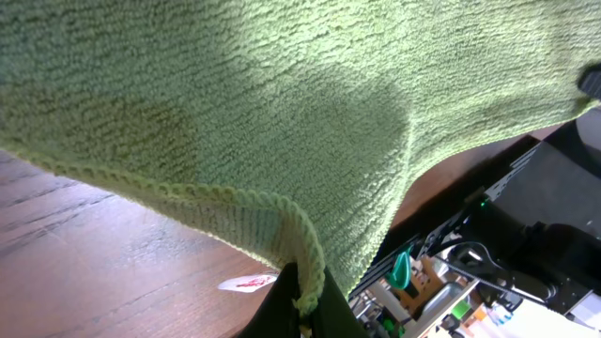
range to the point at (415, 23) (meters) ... 0.16
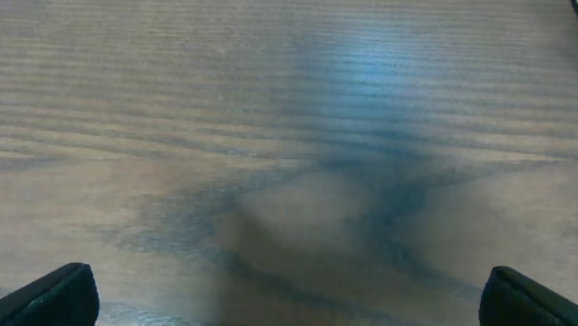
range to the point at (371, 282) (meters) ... 0.19
